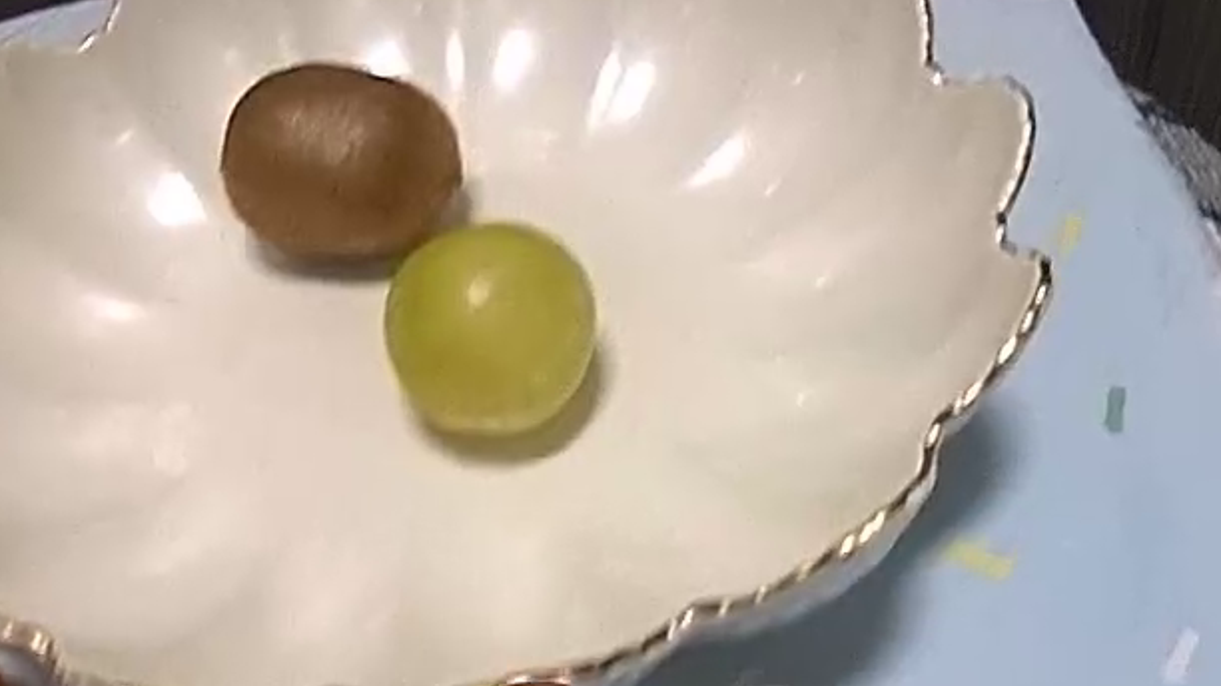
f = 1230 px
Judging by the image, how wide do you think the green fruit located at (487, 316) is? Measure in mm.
The width of the green fruit located at (487, 316) is 46 mm.

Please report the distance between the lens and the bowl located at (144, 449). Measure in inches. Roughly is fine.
The estimated depth of the bowl located at (144, 449) from the camera is 12 in.

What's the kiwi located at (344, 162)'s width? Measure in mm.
The kiwi located at (344, 162) is roughly 63 mm across.

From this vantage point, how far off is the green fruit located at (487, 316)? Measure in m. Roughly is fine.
The camera is separated from the green fruit located at (487, 316) by 0.26 m.

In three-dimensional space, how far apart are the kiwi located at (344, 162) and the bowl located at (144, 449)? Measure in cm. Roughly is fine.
The straight-line distance between the kiwi located at (344, 162) and the bowl located at (144, 449) is 9 cm.

